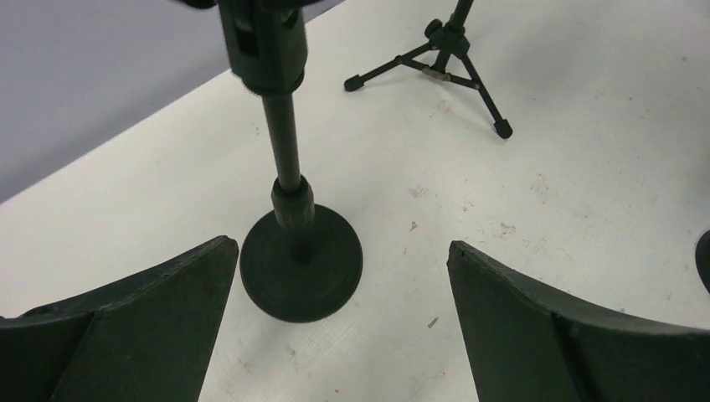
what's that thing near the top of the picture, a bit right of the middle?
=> it's the bottom of a small black tripod stand.
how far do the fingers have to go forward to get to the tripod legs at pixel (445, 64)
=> 12.1 inches.
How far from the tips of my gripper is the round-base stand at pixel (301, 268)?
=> 6.9 inches.
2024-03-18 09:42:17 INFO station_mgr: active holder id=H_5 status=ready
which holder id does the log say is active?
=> H_5
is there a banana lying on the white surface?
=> no, there isn't one
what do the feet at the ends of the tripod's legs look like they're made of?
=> black rubber or plastic
